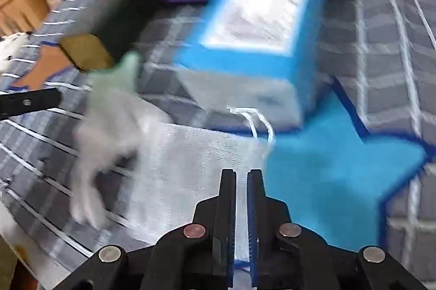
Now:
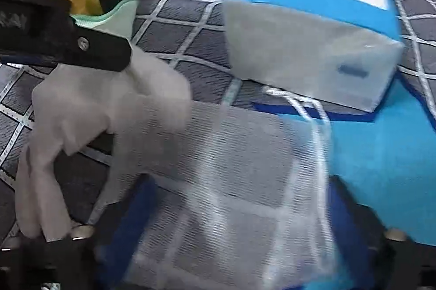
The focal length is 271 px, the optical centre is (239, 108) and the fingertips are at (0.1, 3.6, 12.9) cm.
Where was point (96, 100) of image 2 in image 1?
[113, 135]
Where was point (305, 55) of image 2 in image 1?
[236, 94]
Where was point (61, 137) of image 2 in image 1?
[96, 161]
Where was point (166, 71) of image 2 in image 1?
[154, 111]
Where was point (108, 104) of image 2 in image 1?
[120, 138]
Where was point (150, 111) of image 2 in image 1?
[145, 141]
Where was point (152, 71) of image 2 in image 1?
[144, 112]
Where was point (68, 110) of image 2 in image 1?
[98, 142]
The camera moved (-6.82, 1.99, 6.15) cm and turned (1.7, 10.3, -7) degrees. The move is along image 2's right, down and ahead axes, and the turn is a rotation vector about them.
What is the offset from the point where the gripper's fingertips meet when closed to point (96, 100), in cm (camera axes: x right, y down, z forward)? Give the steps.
Match in image 1: (113, 135)
Lens distortion: significant, but it mostly cancels in the depth
With the camera's turn undone = (113, 135) rotated by (-1.7, -10.3, 7) degrees = (44, 126)
Parallax in x = 44 - 96 = -52 px
Pixels from centre = 44 - 239 = -195 px
Depth = (focal length * move right - pixels from centre * move ahead) / parallax = (271 * (-6.82) - (-195) * 6.15) / (-52) = (-1848.22 - (-1199.25)) / (-52) = -648.97 / (-52) = 12.5 cm
Right of the camera: about -7.4 cm
Down from the camera: about -0.4 cm
From the fingertips = (right, down, depth) - fingertips = (-7.4, -0.4, 12.5) - (0.1, 3.6, 12.9) = (-7.5, -4.0, -0.4) cm
Would closing now pinch that exact spot? no
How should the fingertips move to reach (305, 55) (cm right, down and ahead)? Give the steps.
Match in image 1: (236, 94)
Lens distortion: small
With the camera's turn undone = (236, 94) rotated by (-1.7, -10.3, 7) degrees = (188, 99)
Parallax in x = 188 - 305 = -117 px
Pixels from centre = 188 - 239 = -51 px
Depth = (focal length * move right - pixels from centre * move ahead) / parallax = (271 * (-6.82) - (-51) * 6.15) / (-117) = (-1848.22 - (-313.65)) / (-117) = -1534.57 / (-117) = 13.1 cm
Right of the camera: about 3.4 cm
Down from the camera: about -2.7 cm
From the fingertips = (right, down, depth) - fingertips = (3.4, -2.7, 13.1) - (0.1, 3.6, 12.9) = (3.3, -6.3, 0.2) cm
Would closing now pinch that exact spot? no
